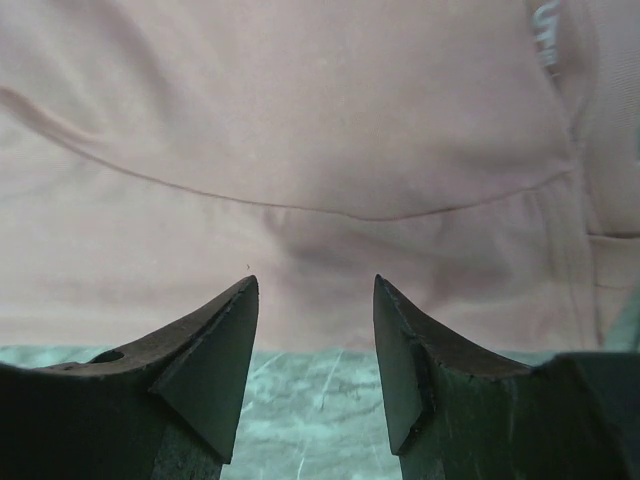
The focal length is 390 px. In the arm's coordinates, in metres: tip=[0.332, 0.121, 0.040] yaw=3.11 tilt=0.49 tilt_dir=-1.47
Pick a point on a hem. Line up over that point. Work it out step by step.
Hem: pixel (300, 300)
Where the gripper would land: (321, 254)
Offset right in the image ≈ -0.010 m
Offset up in the image ≈ -0.024 m
Image right, in the arm's axes = (cos(yaw), sin(yaw)) = (cos(3.11), sin(3.11)) = (-1.000, 0.032)
Image up, in the arm's axes = (-sin(yaw), cos(yaw)) = (-0.032, -1.000)
Move = offset right × image right + offset up × image up = -0.010 × (-1.000, 0.032) + (-0.024) × (-0.032, -1.000) = (0.011, 0.024) m
Goal = tip + move = (0.332, 0.121) + (0.011, 0.024) = (0.343, 0.145) m
Length of the move = √(0.011² + 0.024²) = 0.026 m
Lined up before the move (within 0.02 m)? 0.026 ≥ 0.02, so no
